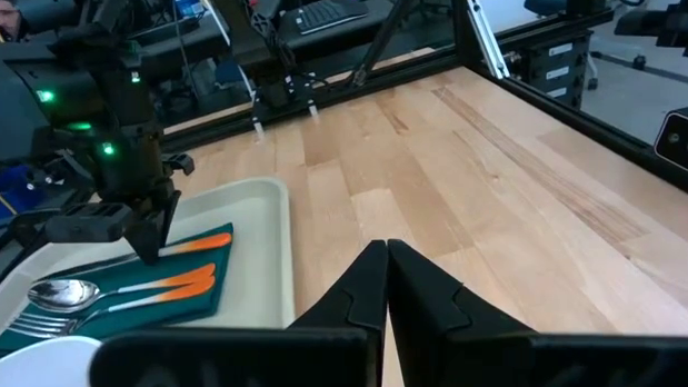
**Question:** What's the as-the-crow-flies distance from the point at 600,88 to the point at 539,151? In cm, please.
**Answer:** 250.2 centimetres

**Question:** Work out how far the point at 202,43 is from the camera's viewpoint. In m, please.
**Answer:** 0.927 metres

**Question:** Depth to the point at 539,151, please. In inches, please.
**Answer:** 16.4 inches

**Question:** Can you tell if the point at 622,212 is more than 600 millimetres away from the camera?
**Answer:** nope

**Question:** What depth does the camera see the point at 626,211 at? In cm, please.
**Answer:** 31.4 centimetres

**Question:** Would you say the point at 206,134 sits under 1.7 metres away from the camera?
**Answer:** yep

